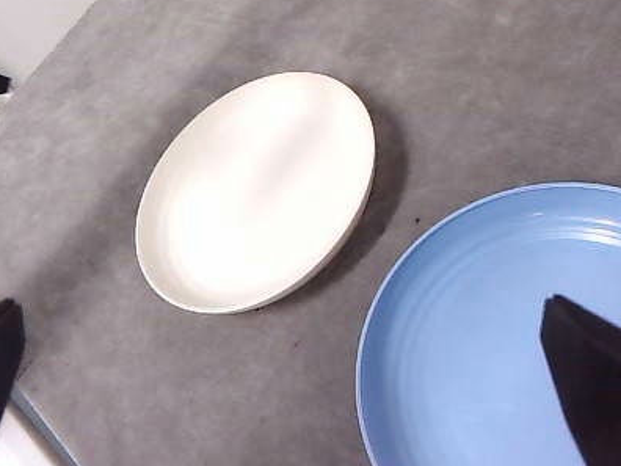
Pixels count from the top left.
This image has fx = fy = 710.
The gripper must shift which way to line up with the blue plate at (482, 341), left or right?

Right, that's it.

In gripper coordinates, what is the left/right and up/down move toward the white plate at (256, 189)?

Move 2.0 centimeters left and 14.7 centimeters down.

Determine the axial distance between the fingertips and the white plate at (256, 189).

The white plate at (256, 189) is 38.0 centimeters ahead.

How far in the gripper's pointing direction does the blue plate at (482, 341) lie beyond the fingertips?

20.8 centimeters along the approach axis.

